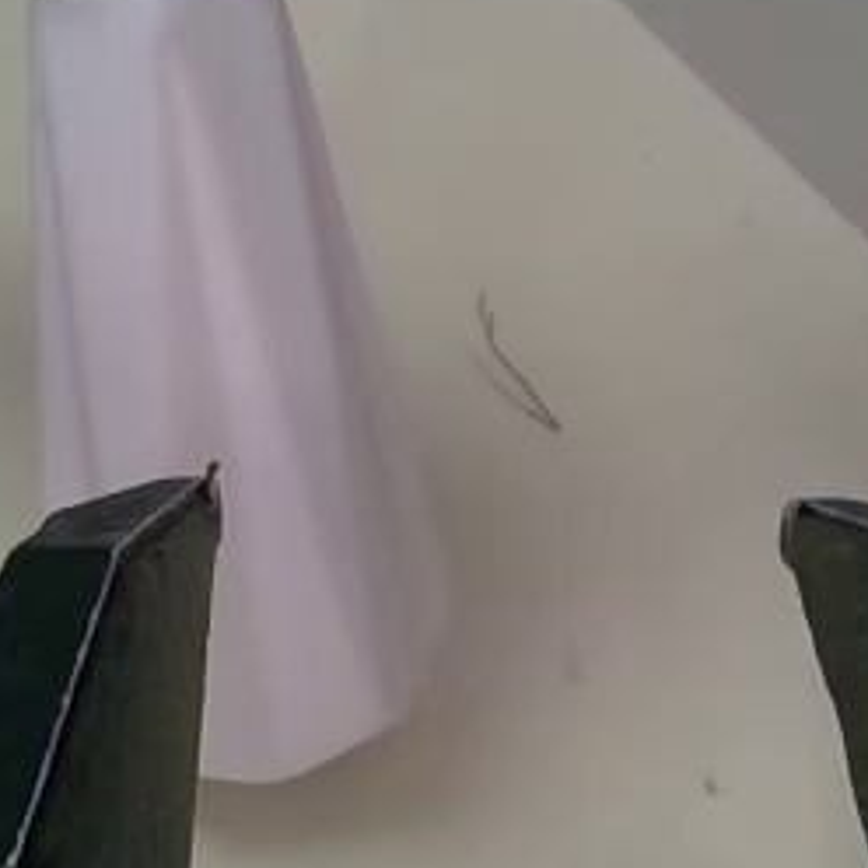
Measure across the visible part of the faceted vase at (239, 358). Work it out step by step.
Actual size ~ 5.6 cm
Edge pixels: (41, 412), (369, 324)
Apparent size = sqrt((369 - 41)**2 + (412 - 324)**2) = 340 px
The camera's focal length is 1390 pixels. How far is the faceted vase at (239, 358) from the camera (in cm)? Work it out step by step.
Distance = focal length * actual size / apparent size = 1390 * 5.6 / 340 = 22.9 cm
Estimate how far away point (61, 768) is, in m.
0.06
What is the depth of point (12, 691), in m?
0.07
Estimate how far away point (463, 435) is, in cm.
37.6
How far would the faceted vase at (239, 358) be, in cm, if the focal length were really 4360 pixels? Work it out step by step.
Distance = focal length * actual size / apparent size = 4360 * 5.6 / 340 = 71.8 cm
